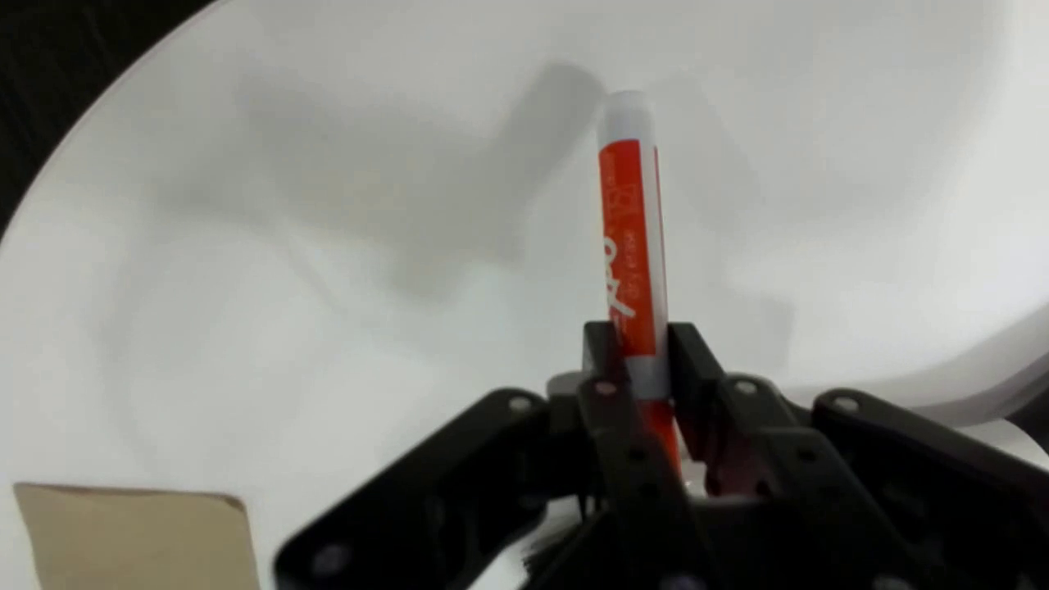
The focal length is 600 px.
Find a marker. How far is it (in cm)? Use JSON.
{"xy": [628, 158], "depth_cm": 16.9}
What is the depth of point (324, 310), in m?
0.23
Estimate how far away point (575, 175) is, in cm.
21.2
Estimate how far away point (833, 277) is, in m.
0.22
